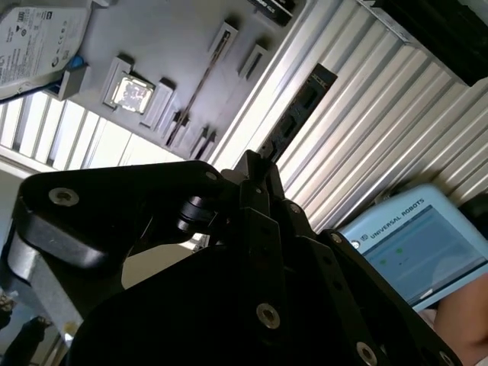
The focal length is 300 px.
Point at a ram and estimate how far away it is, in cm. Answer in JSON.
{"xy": [300, 108], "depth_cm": 13.1}
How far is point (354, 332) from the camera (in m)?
0.07
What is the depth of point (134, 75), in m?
0.32
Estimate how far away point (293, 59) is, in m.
0.32
